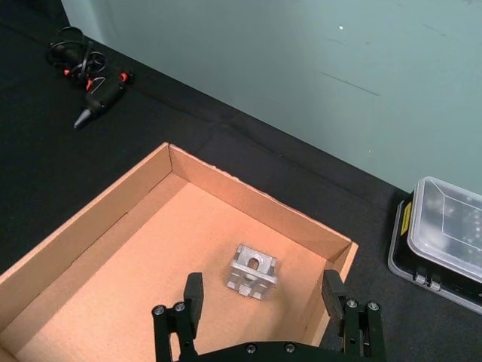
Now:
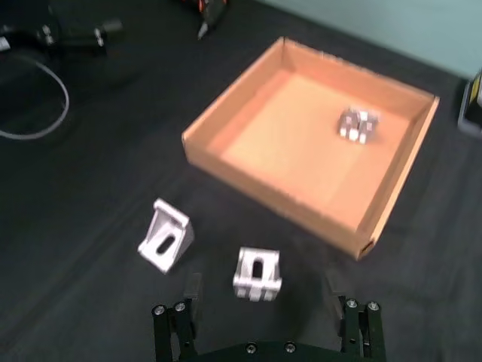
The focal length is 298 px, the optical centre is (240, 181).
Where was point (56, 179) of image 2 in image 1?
out of view
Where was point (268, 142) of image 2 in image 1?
[122, 298]
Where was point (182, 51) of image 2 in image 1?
[50, 142]
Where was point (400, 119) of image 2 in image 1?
[314, 256]
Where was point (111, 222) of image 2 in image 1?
out of view
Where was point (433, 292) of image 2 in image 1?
out of view
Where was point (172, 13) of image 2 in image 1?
[57, 88]
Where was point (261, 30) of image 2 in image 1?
[162, 117]
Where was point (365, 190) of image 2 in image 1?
out of view
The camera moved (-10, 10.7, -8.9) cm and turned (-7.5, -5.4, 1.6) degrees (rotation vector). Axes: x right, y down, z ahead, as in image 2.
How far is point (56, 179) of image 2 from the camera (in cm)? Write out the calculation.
Match in image 1: out of view, so can't triangulate
Depth by eye: about 30.9 cm
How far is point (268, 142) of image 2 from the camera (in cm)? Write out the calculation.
Match in image 1: (122, 298)
Lens distortion: small
With the camera's turn undone = (122, 298) rotated by (7.5, 5.4, -1.6) degrees = (160, 255)
Parallax in y = 255 - 142 = 113 px
Pixels from centre = 255 - 181 = 74 px
Depth = (focal length * move down - pixels from centre * move ahead) / parallax = (298 * 10.7 - 74 * (-8.9)) / 113 = (3188.6 - (-658.6)) / 113 = 3847.2 / 113 = 34.0 cm
